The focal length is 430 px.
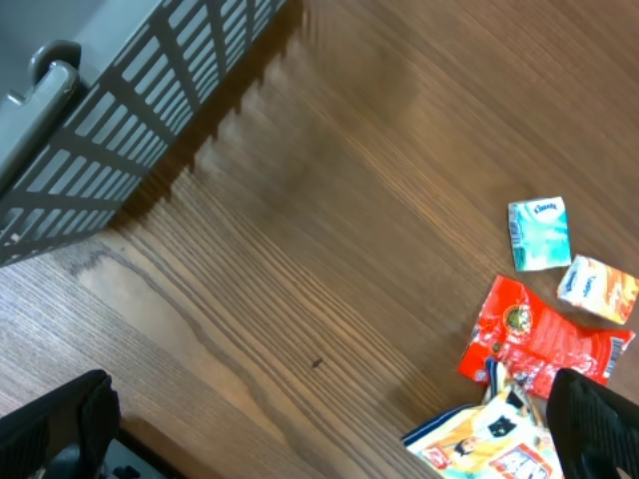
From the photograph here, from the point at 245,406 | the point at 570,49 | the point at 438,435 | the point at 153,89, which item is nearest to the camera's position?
the point at 153,89

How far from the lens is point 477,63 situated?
1.516 ft

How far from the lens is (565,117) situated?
47.0 cm

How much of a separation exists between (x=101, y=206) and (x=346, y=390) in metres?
0.289

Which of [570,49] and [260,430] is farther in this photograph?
[570,49]

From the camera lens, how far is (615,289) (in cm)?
44.2

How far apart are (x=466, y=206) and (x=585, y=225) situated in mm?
142

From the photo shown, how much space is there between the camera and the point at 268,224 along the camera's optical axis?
0.440m

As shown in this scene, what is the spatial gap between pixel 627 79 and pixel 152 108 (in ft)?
1.673

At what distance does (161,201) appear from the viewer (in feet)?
1.415

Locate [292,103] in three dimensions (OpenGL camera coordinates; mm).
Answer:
(-27, 139, -443)

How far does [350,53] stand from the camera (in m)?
0.449

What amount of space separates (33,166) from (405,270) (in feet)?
1.122

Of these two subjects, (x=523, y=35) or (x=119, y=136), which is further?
(x=523, y=35)

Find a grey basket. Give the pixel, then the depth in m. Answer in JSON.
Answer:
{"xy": [107, 147], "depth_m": 0.256}

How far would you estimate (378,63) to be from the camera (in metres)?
0.452

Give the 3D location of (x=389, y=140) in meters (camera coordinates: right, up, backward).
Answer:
(0.074, 0.104, -0.452)

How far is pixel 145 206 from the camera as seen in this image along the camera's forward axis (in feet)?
1.410
